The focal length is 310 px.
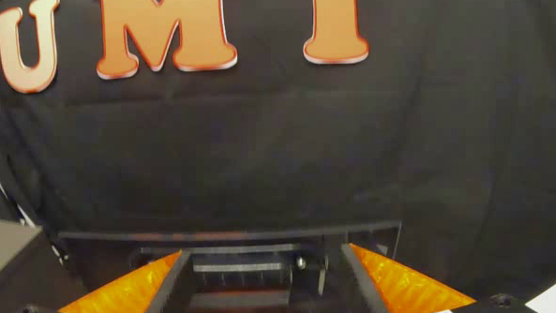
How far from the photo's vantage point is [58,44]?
0.668 meters

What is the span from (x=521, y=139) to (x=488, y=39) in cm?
37.7

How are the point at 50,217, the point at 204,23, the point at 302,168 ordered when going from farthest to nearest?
the point at 50,217 → the point at 302,168 → the point at 204,23

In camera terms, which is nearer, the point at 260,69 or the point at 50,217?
the point at 260,69

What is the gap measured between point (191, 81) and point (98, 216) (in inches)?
25.74

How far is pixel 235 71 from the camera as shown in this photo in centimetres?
71.8

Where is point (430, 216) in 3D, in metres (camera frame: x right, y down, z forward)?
(0.481, 0.222, 0.871)

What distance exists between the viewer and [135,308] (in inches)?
3.66

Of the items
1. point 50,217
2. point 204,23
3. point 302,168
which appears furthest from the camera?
point 50,217

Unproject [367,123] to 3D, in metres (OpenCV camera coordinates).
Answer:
(0.232, -0.096, 0.770)

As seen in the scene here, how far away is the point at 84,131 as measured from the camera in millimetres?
774

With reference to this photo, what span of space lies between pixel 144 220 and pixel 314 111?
65.1 cm

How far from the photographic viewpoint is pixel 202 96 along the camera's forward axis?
738mm

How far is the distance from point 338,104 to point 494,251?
895 millimetres

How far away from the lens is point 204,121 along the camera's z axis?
75.9 cm

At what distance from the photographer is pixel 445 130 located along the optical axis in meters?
0.784

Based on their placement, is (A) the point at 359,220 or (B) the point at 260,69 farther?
(A) the point at 359,220

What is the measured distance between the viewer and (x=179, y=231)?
0.907m

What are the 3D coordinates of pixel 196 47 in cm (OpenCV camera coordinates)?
(-20.0, -30.7, 69.3)

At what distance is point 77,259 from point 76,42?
0.713 meters

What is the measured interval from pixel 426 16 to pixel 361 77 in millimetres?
289

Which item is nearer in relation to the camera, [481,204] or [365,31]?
[365,31]

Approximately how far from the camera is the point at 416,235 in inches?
35.64
